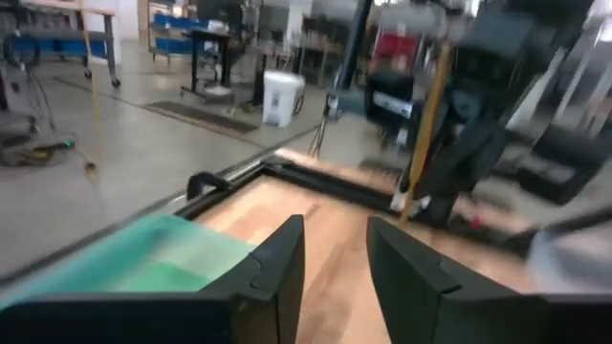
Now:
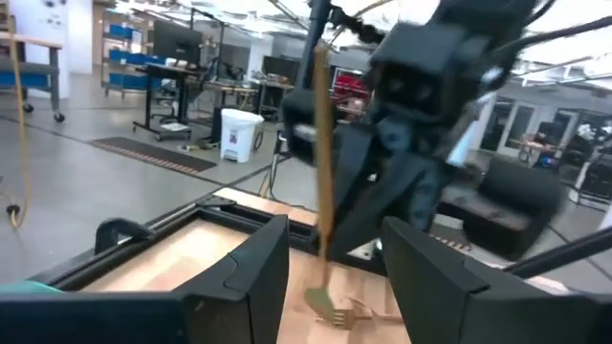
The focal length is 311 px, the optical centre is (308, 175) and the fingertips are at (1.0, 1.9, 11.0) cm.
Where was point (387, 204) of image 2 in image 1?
[458, 162]
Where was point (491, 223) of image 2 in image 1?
[540, 178]
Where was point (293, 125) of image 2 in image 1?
[372, 94]
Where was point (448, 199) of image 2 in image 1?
[506, 156]
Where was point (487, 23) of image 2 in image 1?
[554, 12]
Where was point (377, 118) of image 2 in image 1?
[450, 90]
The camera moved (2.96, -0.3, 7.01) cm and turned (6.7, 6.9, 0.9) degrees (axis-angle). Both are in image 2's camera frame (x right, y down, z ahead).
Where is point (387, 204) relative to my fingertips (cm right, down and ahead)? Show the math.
In image 1: (458, 162)
Lens distortion: too large to triangulate
Estimated depth ≈ 18.1 cm
Right of the camera = (x - centre x) × depth / focal length = (387 - 308) × 18.1 / 311 = 4.6 cm
Down from the camera = (y - centre y) × depth / focal length = (204 - 175) × 18.1 / 311 = 1.7 cm
From the fingertips = (right, down, depth) - fingertips = (4.6, 1.7, 18.1) - (1.0, 1.9, 11.0) = (3.6, -0.2, 7.1) cm
Between the fingers? no
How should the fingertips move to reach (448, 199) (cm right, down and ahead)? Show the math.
In image 1: (506, 156)
Lens distortion: small
Without the rotation = (506, 156) rotated by (-6.7, -6.9, -0.9) degrees = (457, 190)
Disparity in x = 457 - 448 = 9 px, too small to triangulate
Estimated depth ≈ 19.5 cm
Right of the camera = (x - centre x) × depth / focal length = (448 - 308) × 19.5 / 311 = 8.8 cm
Down from the camera = (y - centre y) × depth / focal length = (199 - 175) × 19.5 / 311 = 1.5 cm
From the fingertips = (right, down, depth) - fingertips = (8.8, 1.5, 19.5) - (1.0, 1.9, 11.0) = (7.8, -0.4, 8.5) cm
Between the fingers? no
